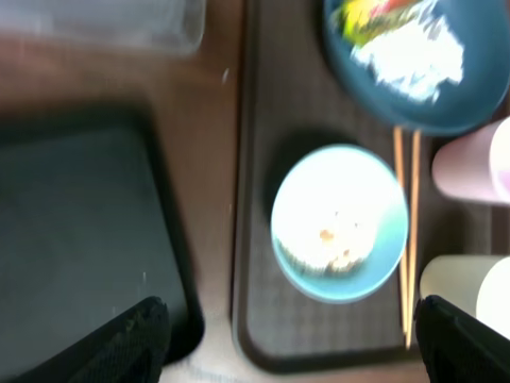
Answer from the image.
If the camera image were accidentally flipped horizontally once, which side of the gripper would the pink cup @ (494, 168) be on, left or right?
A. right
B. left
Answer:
B.
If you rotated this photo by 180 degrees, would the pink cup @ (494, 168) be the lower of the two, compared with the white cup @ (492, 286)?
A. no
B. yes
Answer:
B.
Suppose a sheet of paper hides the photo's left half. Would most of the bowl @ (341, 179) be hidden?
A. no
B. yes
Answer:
A.
